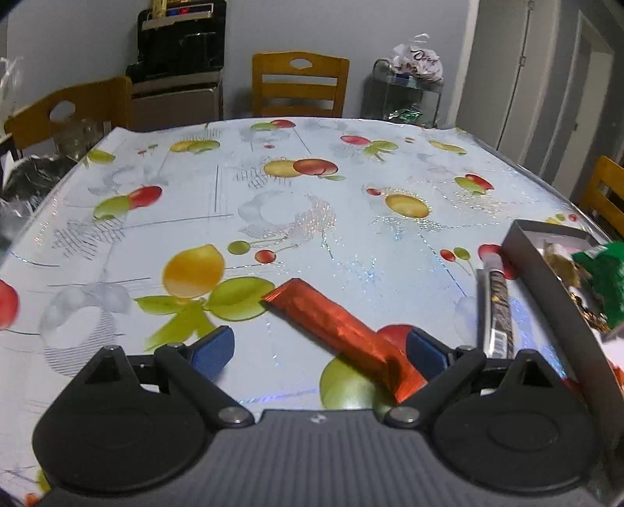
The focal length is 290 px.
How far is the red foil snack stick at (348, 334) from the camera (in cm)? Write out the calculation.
Physical size ≈ 2.4 cm
Opposite edges: (336, 351), (359, 320)
Size in the image = √((359 − 336)² + (351 − 320)²) = 39 px
Distance = focal length × physical size / size in the image = 290 × 2.4 / 39 = 17.8 cm
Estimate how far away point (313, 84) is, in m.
1.111
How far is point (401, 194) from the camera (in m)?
0.349
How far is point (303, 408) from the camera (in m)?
0.148
